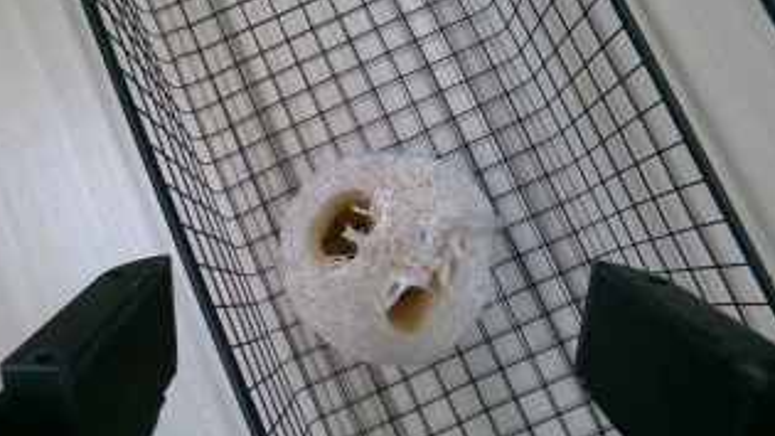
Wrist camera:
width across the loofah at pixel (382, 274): 2.3 inches
